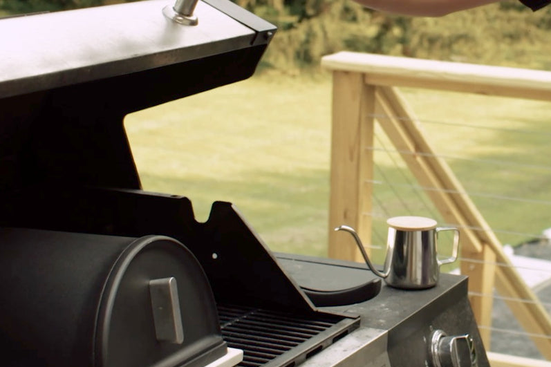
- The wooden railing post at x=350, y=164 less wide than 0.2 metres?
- yes
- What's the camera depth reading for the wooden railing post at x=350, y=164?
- The distance from the camera to the wooden railing post at x=350, y=164 is 4.44 metres.
